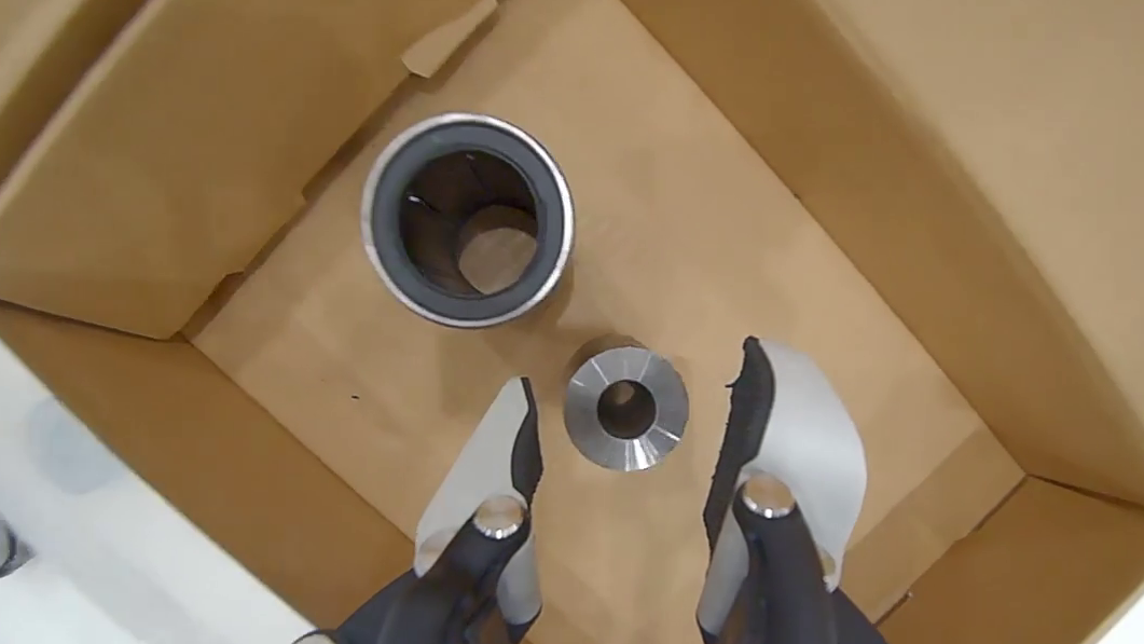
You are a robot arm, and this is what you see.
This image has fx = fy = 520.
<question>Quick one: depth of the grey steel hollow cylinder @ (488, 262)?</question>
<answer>approx. 7.4 in</answer>
